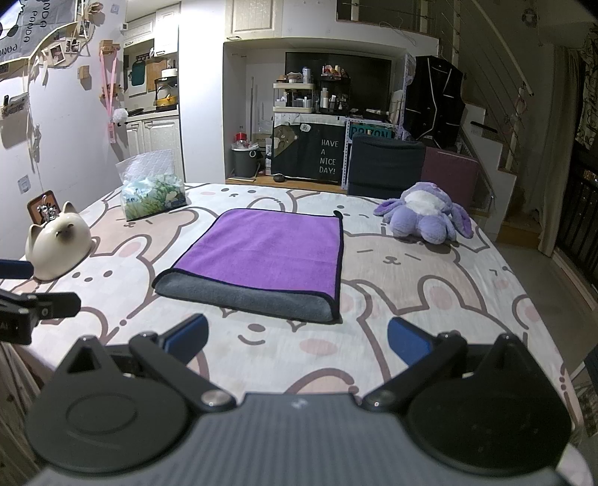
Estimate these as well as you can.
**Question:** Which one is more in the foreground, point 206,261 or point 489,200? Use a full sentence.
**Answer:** Looking at point 206,261 and point 489,200, the camera sits closer to point 206,261.

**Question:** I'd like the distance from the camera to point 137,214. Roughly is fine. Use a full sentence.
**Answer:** Seen from the camera, point 137,214 lies at a depth of 62 cm.

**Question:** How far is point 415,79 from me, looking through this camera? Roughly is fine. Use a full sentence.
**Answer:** Point 415,79 has a depth from the camera of 161 cm.

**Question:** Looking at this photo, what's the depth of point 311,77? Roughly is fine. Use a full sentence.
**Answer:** Point 311,77 lies at roughly 194 cm from the camera.

